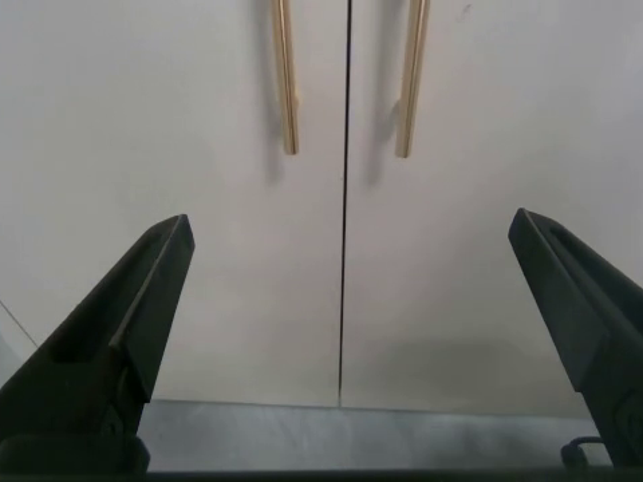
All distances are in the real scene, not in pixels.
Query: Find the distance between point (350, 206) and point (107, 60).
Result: 21.3 cm
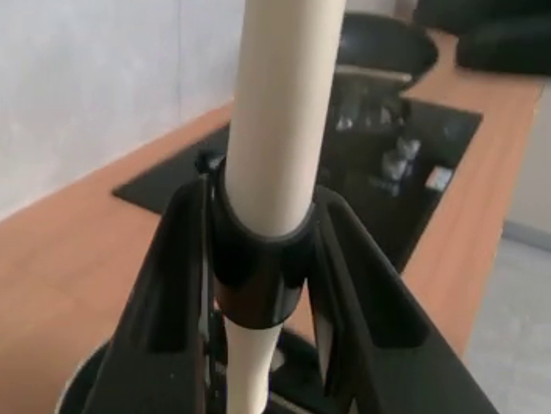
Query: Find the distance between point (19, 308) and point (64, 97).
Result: 28.7 cm
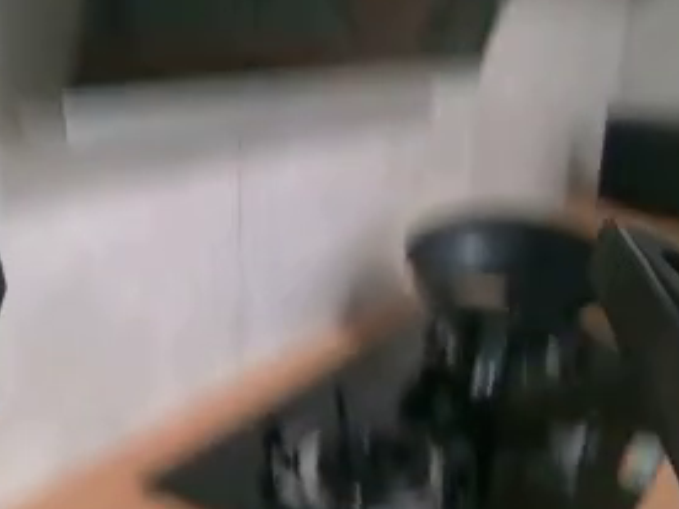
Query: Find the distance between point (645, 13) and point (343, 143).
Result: 104.1 cm
